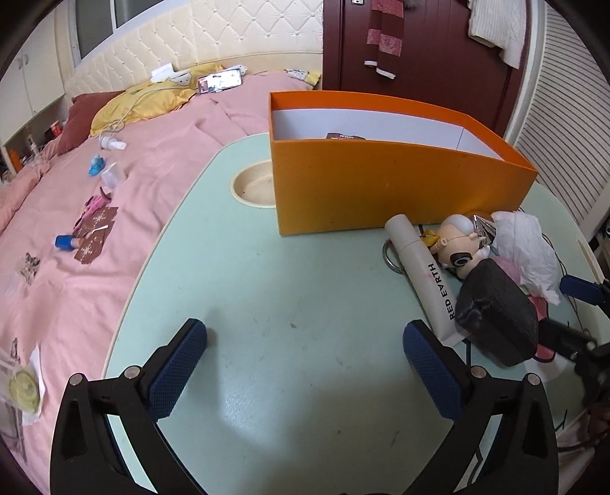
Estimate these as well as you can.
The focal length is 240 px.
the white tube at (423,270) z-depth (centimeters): 11.7
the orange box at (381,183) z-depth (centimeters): 13.0
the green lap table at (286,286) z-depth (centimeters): 13.2
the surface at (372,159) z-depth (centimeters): 11.6
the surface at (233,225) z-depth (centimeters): 16.4
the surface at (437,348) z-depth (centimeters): 7.8
